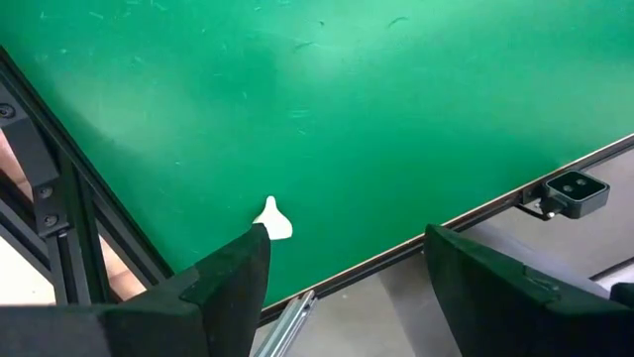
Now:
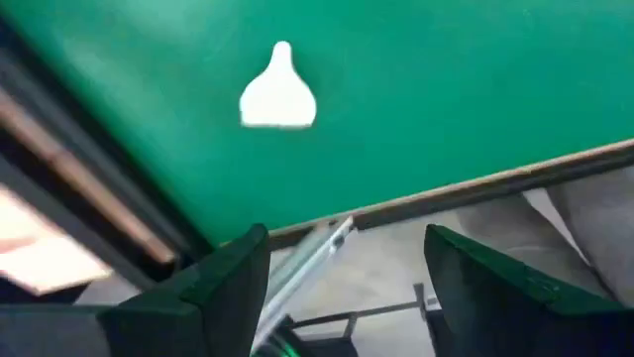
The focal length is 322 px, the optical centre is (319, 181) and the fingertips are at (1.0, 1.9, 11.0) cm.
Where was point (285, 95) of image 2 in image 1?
[275, 223]
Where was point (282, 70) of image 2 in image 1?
[272, 210]
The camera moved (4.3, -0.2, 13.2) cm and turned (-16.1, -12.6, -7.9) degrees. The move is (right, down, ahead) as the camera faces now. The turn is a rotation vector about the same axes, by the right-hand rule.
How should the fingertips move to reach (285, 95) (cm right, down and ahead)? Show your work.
In image 1: (275, 223)
Lens distortion: small
With the camera's turn undone = (275, 223) rotated by (16.1, 12.6, 7.9) degrees = (347, 130)
Shift in x = 347 - 285 = 62 px
Pixels from centre = 347 - 319 = 28 px
Depth = (focal length * move right - pixels from centre * move ahead) / shift = (322 * 4.3 - 28 * 13.2) / 62 = (1384.6 - 369.6) / 62 = 1015 / 62 = 16.4 cm
Right of the camera = (x - centre x) * depth / focal length = (285 - 319) * 16.4 / 322 = -1.7 cm
Down from the camera = (y - centre y) * depth / focal length = (95 - 181) * 16.4 / 322 = -4.4 cm
Offset = (right, down, depth) - fingertips = (-1.7, -4.4, 16.4) - (1.0, 1.9, 11.0) = (-2.7, -6.3, 5.4) cm
Is that point where the fingertips would close? no
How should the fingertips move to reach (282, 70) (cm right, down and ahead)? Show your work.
In image 1: (272, 210)
Lens distortion: small
With the camera's turn undone = (272, 210) rotated by (16.1, 12.6, 7.9) degrees = (346, 117)
Shift in x = 346 - 282 = 64 px
Pixels from centre = 346 - 319 = 27 px
Depth = (focal length * move right - pixels from centre * move ahead) / shift = (322 * 4.3 - 27 * 13.2) / 64 = (1384.6 - 356.4) / 64 = 1028.2 / 64 = 16.1 cm
Right of the camera = (x - centre x) * depth / focal length = (282 - 319) * 16.1 / 322 = -1.9 cm
Down from the camera = (y - centre y) * depth / focal length = (70 - 181) * 16.1 / 322 = -5.6 cm
Offset = (right, down, depth) - fingertips = (-1.9, -5.6, 16.1) - (1.0, 1.9, 11.0) = (-2.9, -7.5, 5.1) cm
Is that point where the fingertips would close? no
